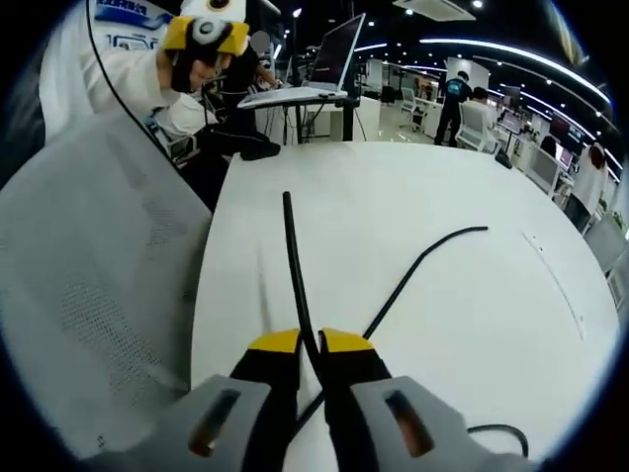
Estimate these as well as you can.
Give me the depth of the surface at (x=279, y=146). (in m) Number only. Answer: 0.491
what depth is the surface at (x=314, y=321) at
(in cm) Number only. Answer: 18.0
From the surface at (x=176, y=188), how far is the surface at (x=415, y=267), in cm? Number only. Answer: 33.4
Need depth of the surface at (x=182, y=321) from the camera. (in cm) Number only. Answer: 18.4
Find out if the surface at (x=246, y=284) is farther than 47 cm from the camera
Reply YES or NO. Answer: NO
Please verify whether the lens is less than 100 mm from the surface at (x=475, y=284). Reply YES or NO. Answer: NO
